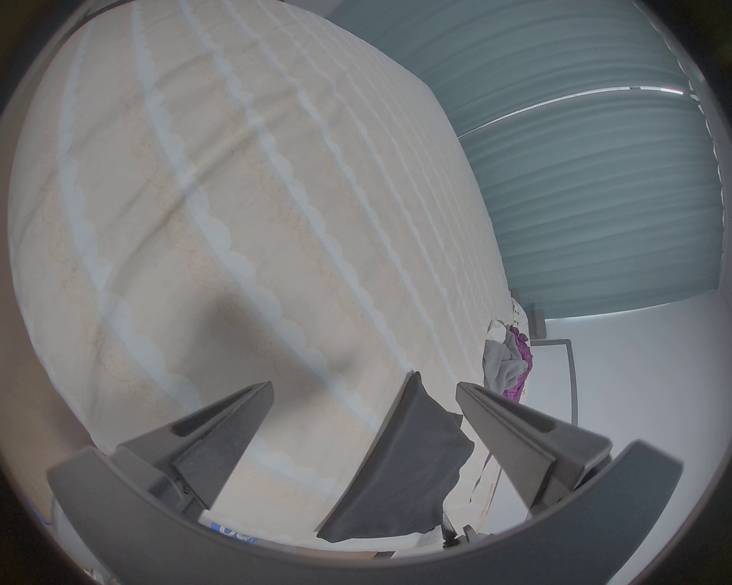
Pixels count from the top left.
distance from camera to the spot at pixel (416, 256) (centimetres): 27.6
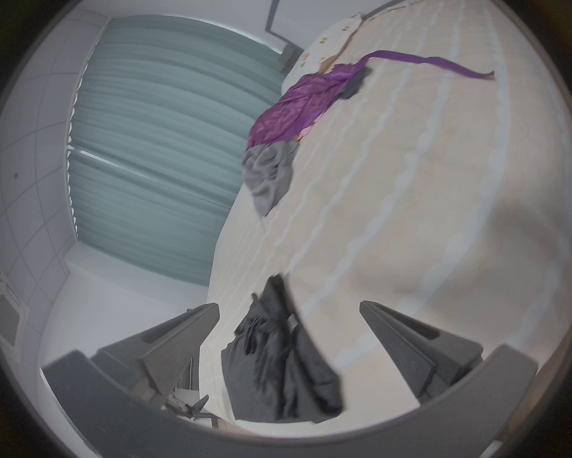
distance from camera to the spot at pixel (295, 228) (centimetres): 27.5
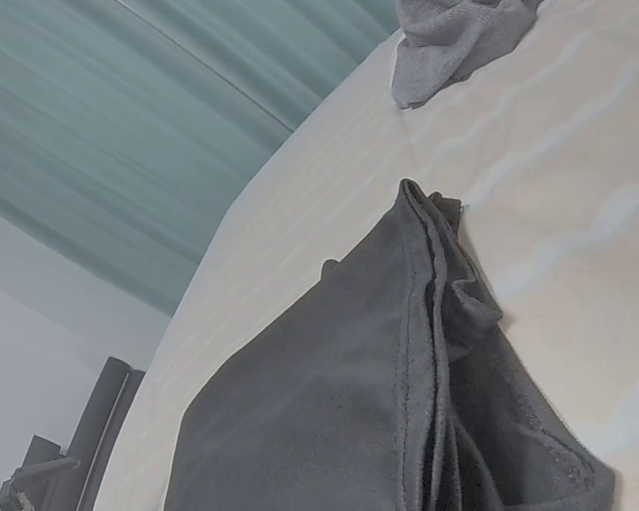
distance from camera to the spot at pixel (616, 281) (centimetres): 10.3
